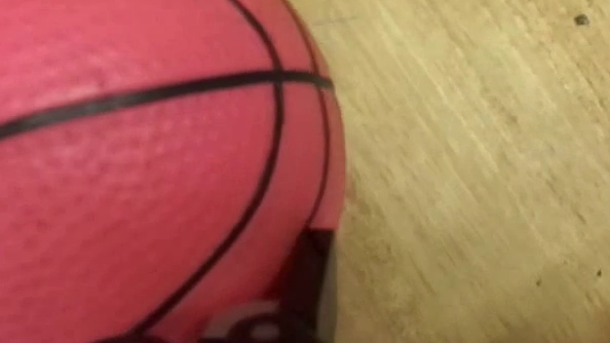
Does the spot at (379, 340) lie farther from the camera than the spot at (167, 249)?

Yep.

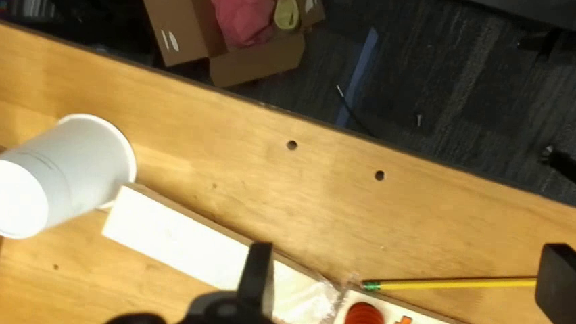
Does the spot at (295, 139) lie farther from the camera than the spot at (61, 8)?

Nope.

